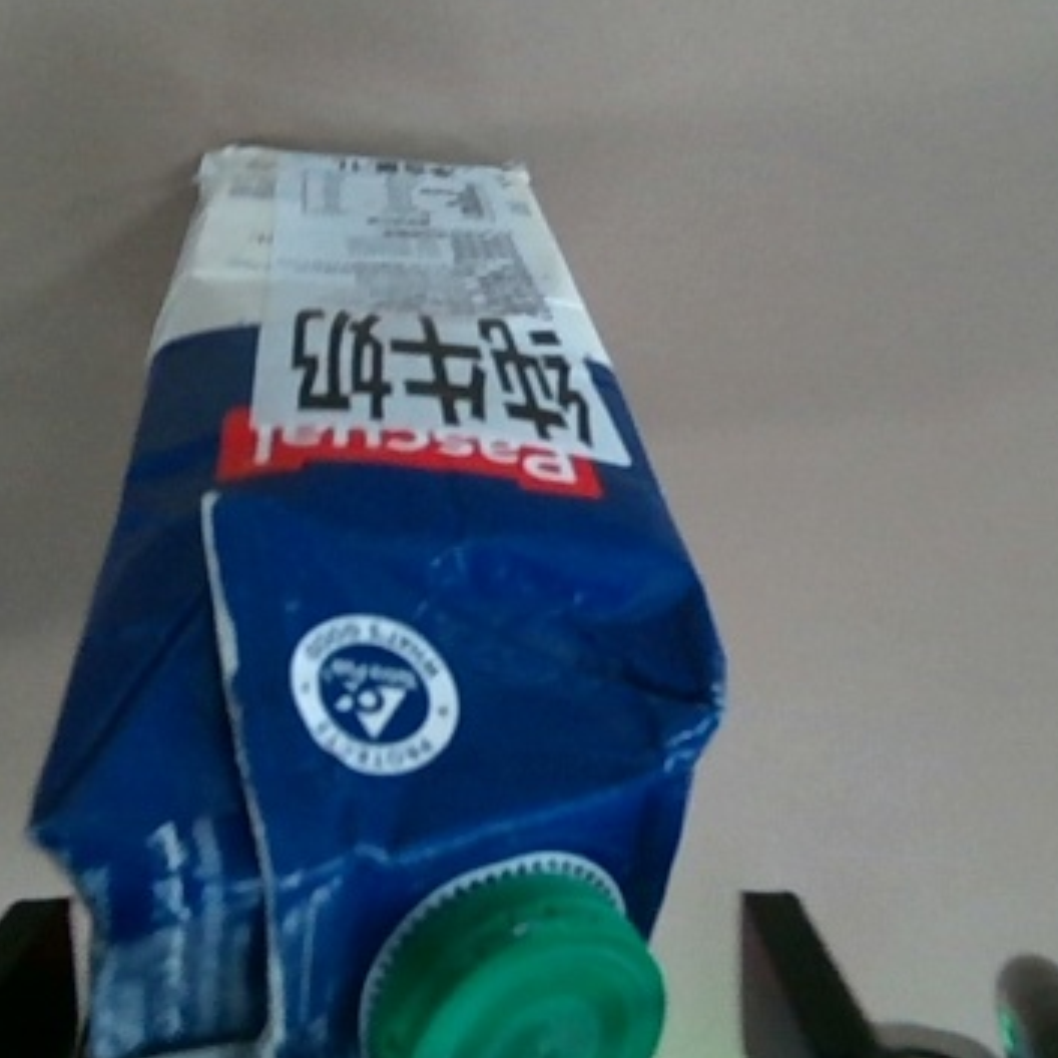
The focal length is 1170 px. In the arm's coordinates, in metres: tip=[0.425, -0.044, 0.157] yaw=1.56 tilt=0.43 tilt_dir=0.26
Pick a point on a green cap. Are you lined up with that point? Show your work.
Green cap: at (515, 1014)
Going straight down, the gripper lands at: (408, 918)
Offset right in the image ~ 0.009 m
Offset up in the image ~ 0.033 m (measured parallel to the ground, though from here the point appears below the landing spot)
Image right, in the arm's axes = (cos(yaw), sin(yaw)) = (cos(1.56), sin(1.56)) = (0.011, 1.000)
Image up, in the arm's axes = (-sin(yaw), cos(yaw)) = (-1.000, 0.011)
Move = offset right * image right + offset up * image up = 0.009 * (0.011, 1.000) + 0.033 * (-1.000, 0.011) = (-0.033, 0.009) m
Target = tip + move = (0.425, -0.044) + (-0.033, 0.009) = (0.392, -0.035) m
Distance to move = sqrt((-0.033)**2 + 0.009**2) = 0.034 m
Lined up (within 0.02 m)? 0.034 >= 0.02, so no
